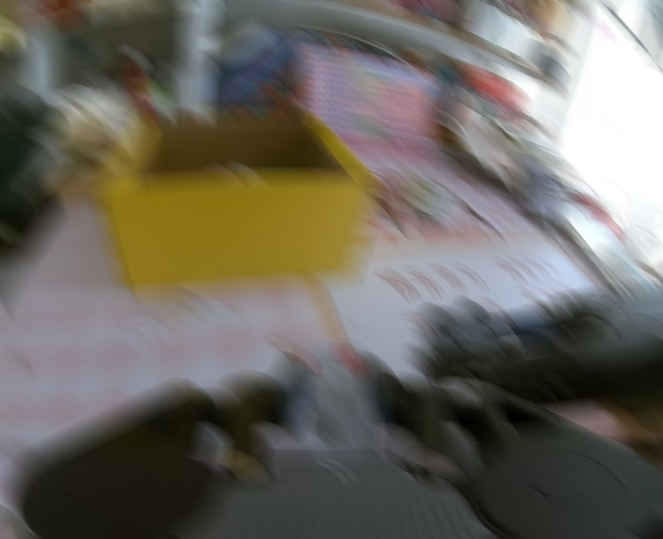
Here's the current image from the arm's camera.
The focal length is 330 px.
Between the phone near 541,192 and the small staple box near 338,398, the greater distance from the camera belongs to the phone.
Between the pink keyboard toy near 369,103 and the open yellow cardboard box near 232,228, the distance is 538 millimeters.
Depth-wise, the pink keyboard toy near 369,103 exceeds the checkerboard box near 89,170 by 290 millimeters.
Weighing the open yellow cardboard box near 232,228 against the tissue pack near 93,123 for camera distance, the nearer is the open yellow cardboard box.
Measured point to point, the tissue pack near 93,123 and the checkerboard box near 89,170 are 83 millimeters apart.
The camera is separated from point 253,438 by 68 millimeters.
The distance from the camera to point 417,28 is 628 millimeters.
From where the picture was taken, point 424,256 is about 423 millimeters away.
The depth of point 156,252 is 271 millimeters.
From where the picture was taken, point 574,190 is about 663 millimeters away.
